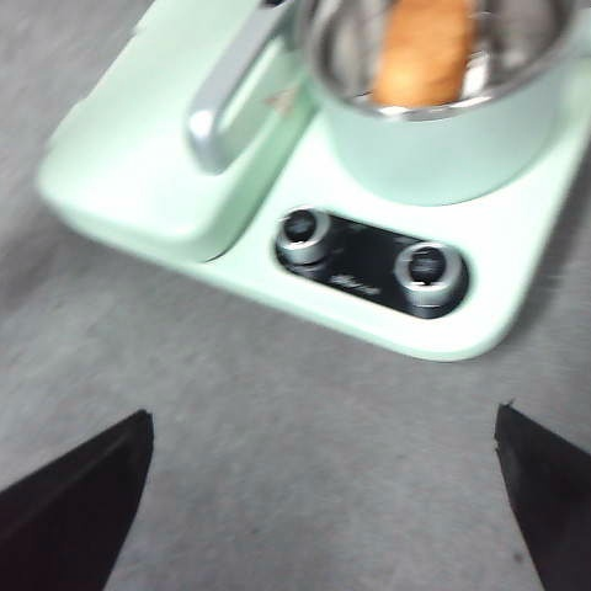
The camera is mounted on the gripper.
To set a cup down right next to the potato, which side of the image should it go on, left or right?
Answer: right
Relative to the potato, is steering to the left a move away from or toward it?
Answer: away from
